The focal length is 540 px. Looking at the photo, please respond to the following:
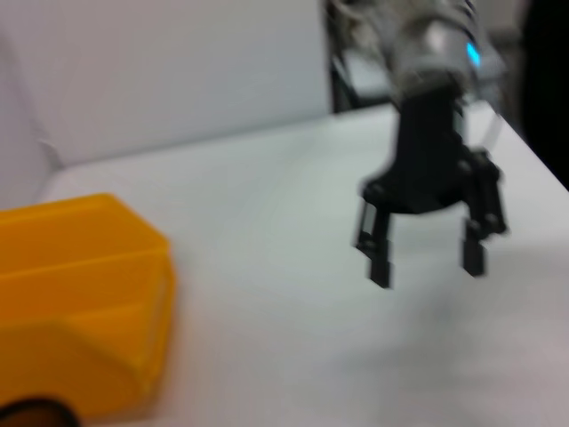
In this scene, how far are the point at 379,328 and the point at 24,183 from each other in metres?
0.509

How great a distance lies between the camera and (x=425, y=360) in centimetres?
40.6

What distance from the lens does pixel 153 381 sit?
401 mm

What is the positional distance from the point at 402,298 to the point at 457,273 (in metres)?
0.055

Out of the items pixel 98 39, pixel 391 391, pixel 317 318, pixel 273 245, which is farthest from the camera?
pixel 98 39

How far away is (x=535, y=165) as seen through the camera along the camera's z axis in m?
0.572

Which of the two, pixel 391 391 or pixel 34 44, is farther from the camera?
pixel 34 44

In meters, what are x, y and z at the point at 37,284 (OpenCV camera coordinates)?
(-0.216, 0.062, 0.492)

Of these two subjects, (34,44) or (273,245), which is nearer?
(273,245)

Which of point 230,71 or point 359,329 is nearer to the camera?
point 359,329

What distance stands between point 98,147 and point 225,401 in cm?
48.8

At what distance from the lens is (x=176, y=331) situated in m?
0.477

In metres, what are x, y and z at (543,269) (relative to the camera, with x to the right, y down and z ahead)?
(0.221, 0.045, 0.455)

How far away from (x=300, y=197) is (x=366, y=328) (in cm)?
20.5

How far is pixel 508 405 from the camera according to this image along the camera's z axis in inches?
14.44

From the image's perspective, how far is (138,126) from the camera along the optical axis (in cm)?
76.4

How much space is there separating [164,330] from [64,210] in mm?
130

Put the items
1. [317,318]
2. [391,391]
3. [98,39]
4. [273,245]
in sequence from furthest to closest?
[98,39], [273,245], [317,318], [391,391]

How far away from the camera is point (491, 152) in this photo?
0.605 m

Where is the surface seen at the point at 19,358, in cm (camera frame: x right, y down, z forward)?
(-17.2, 9.5, 36.4)

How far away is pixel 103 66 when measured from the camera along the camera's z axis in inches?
28.07

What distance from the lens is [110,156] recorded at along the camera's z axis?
30.84 inches

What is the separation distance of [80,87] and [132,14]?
126 millimetres
